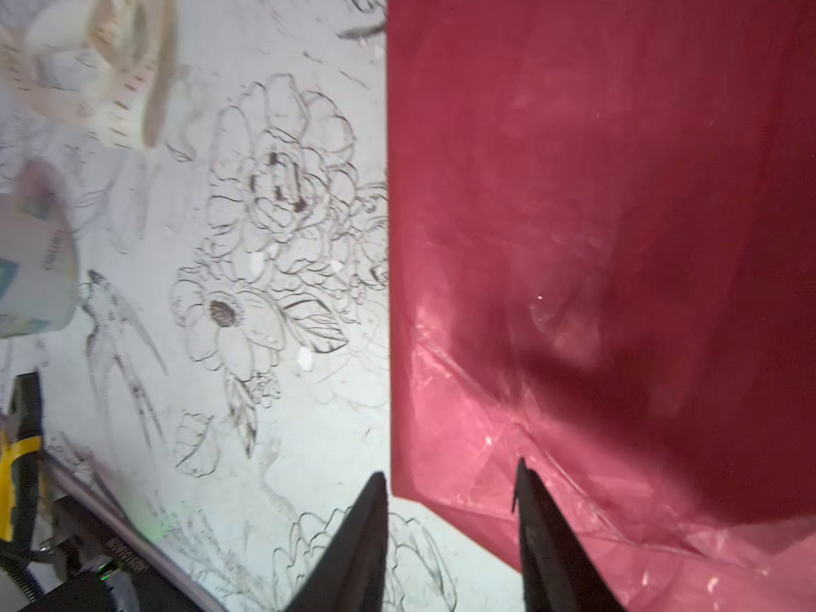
wrist frame vert delta from the gripper axis to the red sheet at (670, 223):
Up by 51 millimeters.
the red sheet at (670, 223) left-right relation to gripper:
Right.
the red sheet at (670, 223) depth along approach from the jaw tips:
53 millimeters.
